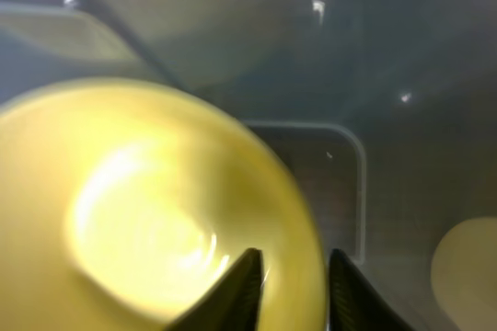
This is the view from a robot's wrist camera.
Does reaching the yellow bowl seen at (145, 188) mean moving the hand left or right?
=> left
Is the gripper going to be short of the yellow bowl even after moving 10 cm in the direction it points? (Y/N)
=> N
